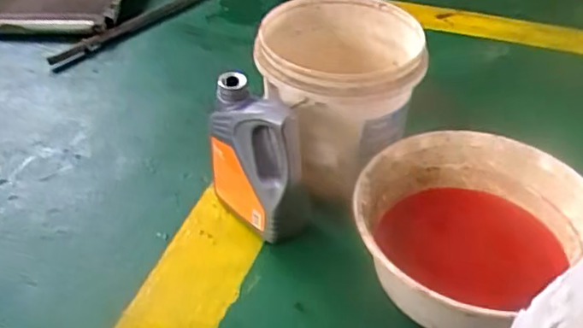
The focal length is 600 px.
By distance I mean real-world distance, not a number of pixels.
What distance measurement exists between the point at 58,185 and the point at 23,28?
0.564m

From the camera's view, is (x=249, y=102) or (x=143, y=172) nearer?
(x=249, y=102)

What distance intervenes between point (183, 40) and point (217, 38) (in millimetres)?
82

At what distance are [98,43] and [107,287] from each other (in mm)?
690

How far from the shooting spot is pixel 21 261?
0.914m

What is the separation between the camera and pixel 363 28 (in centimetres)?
103.1

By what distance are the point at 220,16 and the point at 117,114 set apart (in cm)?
40.4

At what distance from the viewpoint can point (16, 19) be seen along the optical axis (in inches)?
55.99

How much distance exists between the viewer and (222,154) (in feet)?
2.996

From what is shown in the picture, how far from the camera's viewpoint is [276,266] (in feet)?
2.921

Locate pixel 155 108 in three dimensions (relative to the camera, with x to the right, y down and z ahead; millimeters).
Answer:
(-283, -116, 1247)

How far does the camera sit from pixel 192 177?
3.455 ft

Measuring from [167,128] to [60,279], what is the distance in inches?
15.81

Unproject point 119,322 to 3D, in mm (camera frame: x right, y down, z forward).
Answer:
(-241, 222, 840)

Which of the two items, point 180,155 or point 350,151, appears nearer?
point 350,151

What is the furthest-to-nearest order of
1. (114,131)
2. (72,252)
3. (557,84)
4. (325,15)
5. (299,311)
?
(557,84) > (114,131) > (325,15) > (72,252) > (299,311)

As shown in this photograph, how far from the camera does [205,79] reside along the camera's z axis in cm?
129.5

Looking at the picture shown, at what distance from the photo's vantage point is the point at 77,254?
923 millimetres

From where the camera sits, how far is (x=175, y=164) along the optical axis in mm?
1081

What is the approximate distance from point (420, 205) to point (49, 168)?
64.7cm

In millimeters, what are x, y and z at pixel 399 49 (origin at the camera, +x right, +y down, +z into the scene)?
(183, -193, 1018)

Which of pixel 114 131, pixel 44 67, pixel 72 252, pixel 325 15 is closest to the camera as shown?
pixel 72 252

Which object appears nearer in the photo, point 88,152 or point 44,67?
point 88,152
